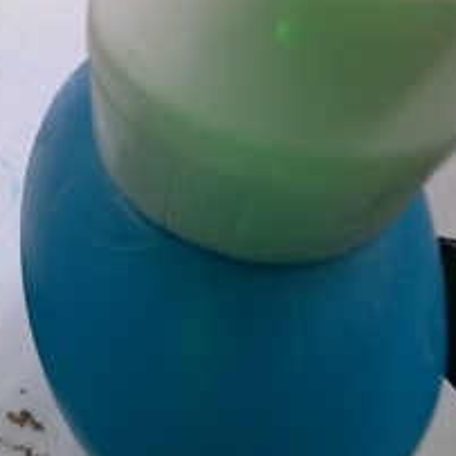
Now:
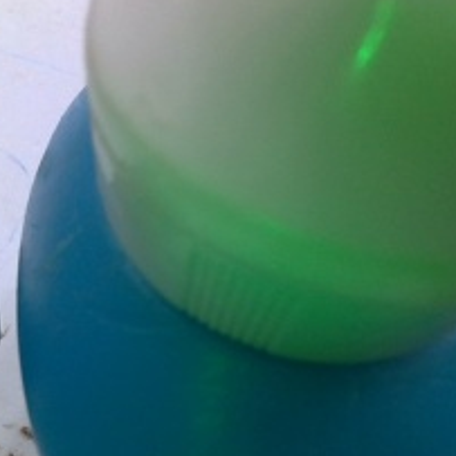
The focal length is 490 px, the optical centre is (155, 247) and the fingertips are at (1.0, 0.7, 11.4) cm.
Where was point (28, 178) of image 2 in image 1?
[11, 173]
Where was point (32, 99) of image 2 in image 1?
[14, 99]
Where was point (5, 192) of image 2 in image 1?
out of view
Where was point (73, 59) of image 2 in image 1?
[53, 58]
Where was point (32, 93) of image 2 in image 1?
[14, 92]
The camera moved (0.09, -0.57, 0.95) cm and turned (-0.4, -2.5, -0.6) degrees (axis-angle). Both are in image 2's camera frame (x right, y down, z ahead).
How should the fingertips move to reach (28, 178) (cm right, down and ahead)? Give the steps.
Match in image 1: (11, 173)
Lens distortion: small
Without the rotation = (11, 173) rotated by (0.4, 2.5, 0.6) degrees = (35, 169)
Shift in y = 169 - 178 = -9 px, too small to triangulate
Depth: about 25.8 cm
Right of the camera = (x - centre x) * depth / focal length = (28 - 155) * 25.8 / 490 = -6.7 cm
Down from the camera = (y - centre y) * depth / focal length = (178 - 247) * 25.8 / 490 = -3.6 cm
Offset = (right, down, depth) - fingertips = (-6.7, -3.6, 25.8) - (1.0, 0.7, 11.4) = (-7.7, -4.3, 14.4) cm
Between the fingers? no
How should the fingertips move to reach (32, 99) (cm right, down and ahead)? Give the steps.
Match in image 1: (14, 99)
Lens distortion: small
Without the rotation = (14, 99) rotated by (0.4, 2.5, 0.6) degrees = (38, 96)
Shift in x = 38 - 32 = 6 px, too small to triangulate
Depth: about 28.8 cm
Right of the camera = (x - centre x) * depth / focal length = (32 - 155) * 28.8 / 490 = -7.2 cm
Down from the camera = (y - centre y) * depth / focal length = (99 - 247) * 28.8 / 490 = -8.7 cm
Offset = (right, down, depth) - fingertips = (-7.2, -8.7, 28.8) - (1.0, 0.7, 11.4) = (-8.2, -9.4, 17.4) cm
Between the fingers? no
